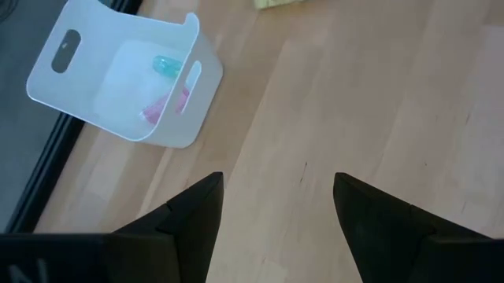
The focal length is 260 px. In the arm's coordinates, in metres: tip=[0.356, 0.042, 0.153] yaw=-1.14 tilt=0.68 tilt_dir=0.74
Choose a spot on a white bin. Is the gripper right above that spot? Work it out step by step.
White bin: at (107, 85)
Going straight down, the gripper lands at: (303, 207)
Error right in the image ≈ -0.257 m
Error up in the image ≈ 0.169 m
Image right, in the arm's axes = (cos(yaw), sin(yaw)) = (cos(-1.14), sin(-1.14)) = (0.418, -0.909)
Image up, in the arm's axes = (-sin(yaw), cos(yaw)) = (0.909, 0.418)
Move = error right * image right + error up * image up = -0.257 * (0.418, -0.909) + 0.169 * (0.909, 0.418) = (0.046, 0.304) m
New position = tip + move = (0.356, 0.042) + (0.046, 0.304) = (0.402, 0.346) m
Distance to move = sqrt(0.046^2 + 0.304^2) = 0.307 m
Lined up (within 0.02 m)? 0.307 >= 0.02, so no
